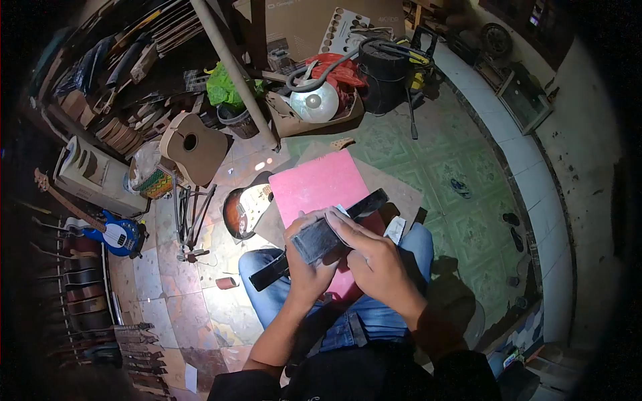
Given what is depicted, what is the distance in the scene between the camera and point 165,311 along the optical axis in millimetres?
1052

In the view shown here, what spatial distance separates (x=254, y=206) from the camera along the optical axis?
115.2 centimetres

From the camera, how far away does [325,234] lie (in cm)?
26.2

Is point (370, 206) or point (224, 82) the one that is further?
point (224, 82)

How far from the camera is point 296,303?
29.9 centimetres

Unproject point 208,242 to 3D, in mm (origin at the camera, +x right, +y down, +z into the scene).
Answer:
(-670, 212, 1180)

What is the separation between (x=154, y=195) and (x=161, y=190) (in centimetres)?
9.1

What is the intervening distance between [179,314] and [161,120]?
1357 mm

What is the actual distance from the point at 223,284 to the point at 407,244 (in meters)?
0.998

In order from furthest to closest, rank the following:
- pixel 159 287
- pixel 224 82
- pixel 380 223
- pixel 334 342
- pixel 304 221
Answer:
pixel 159 287, pixel 224 82, pixel 380 223, pixel 334 342, pixel 304 221

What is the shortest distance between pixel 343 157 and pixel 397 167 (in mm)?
577

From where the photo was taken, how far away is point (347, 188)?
0.745 m

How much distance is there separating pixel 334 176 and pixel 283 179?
0.195 meters

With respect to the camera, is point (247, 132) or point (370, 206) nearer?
point (370, 206)

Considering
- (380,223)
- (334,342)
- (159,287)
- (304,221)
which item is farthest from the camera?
(159,287)

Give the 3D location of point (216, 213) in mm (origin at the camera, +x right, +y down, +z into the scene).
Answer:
(-627, 24, 1219)

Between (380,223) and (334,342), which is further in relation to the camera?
(380,223)

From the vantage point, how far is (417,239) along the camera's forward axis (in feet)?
1.928

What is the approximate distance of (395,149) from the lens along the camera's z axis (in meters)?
1.210

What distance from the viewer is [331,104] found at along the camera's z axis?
109.6 centimetres

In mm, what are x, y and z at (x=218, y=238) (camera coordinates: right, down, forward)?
(-592, 184, 1176)

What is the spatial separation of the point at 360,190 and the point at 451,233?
747mm

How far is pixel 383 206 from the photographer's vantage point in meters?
0.722
